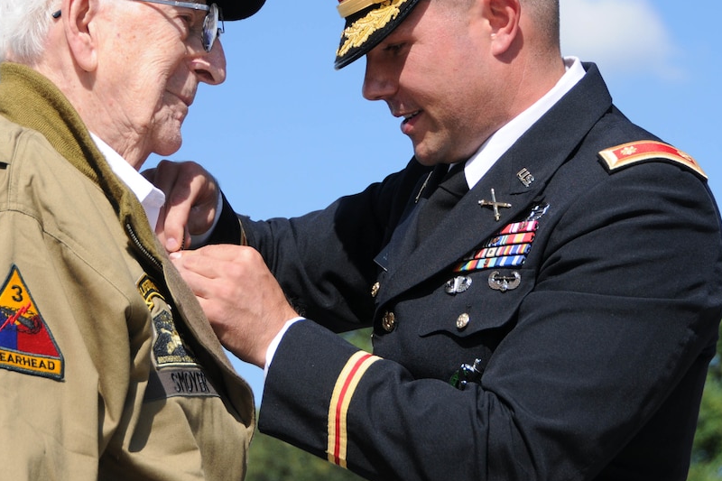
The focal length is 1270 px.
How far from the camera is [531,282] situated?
3.27 metres

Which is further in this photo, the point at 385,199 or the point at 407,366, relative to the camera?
the point at 385,199

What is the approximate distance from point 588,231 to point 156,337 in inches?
44.5

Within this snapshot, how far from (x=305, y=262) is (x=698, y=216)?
1488mm

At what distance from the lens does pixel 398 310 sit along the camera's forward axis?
3.56 m

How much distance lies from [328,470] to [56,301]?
2448 cm

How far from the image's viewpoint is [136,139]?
3320 mm

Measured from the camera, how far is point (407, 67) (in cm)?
373

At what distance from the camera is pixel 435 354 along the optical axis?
11.0ft

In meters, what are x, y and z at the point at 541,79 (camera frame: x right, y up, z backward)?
(0.54, 0.48, -3.76)

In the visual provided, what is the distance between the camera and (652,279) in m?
3.11

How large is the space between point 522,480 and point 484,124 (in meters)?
1.20

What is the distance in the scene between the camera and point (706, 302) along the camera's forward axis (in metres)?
3.19

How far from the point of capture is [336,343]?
3189 millimetres

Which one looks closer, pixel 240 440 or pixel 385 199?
pixel 240 440

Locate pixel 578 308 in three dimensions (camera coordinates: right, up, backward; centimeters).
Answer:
(52, -16, -306)

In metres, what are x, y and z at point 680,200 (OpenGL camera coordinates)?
(0.83, 0.10, -3.27)

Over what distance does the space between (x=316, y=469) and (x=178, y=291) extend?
24011 mm

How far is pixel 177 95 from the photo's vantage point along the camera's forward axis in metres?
3.42

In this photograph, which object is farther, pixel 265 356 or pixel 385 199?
pixel 385 199

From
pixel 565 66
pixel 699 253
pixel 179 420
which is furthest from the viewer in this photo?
pixel 565 66

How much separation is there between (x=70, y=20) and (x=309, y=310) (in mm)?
1533

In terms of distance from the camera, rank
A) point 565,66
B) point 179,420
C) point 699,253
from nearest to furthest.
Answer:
point 179,420
point 699,253
point 565,66
